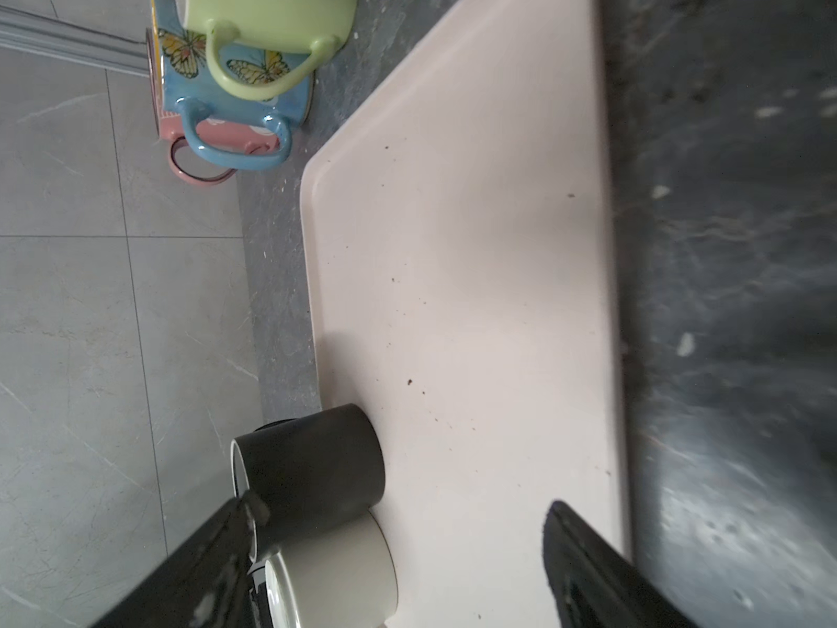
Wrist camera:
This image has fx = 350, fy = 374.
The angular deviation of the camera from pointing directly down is 53 deg.
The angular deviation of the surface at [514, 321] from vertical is 89 deg.
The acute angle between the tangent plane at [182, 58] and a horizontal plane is 88 deg.
